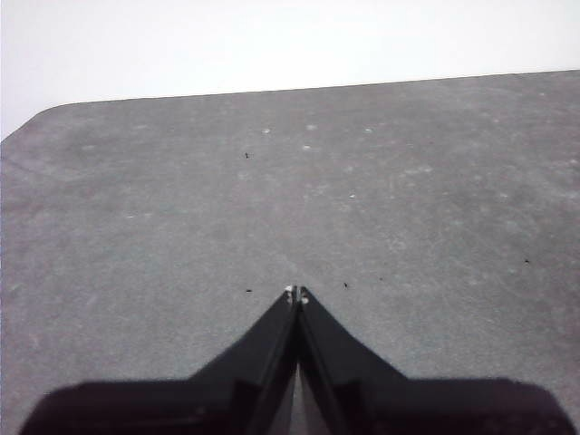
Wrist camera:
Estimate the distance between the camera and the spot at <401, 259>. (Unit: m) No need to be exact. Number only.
0.34
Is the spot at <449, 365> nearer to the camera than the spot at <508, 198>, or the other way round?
spot at <449, 365>
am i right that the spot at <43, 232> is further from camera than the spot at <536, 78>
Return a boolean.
false
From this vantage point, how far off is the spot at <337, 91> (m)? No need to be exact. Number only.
0.73
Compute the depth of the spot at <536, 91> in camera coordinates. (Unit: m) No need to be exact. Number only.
0.70
